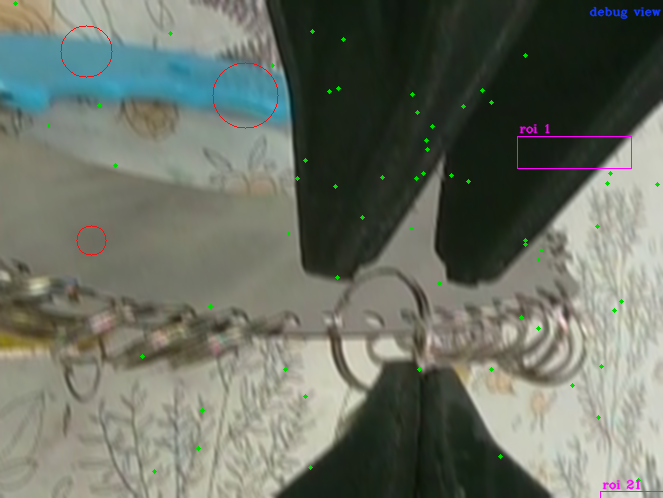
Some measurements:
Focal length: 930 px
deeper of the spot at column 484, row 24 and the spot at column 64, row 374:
spot at column 64, row 374
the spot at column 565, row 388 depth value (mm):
379
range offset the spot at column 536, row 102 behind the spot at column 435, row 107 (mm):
22
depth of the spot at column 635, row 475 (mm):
415
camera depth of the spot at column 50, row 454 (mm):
241
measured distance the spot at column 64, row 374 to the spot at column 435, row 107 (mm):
159
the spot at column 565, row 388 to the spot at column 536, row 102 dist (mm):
264
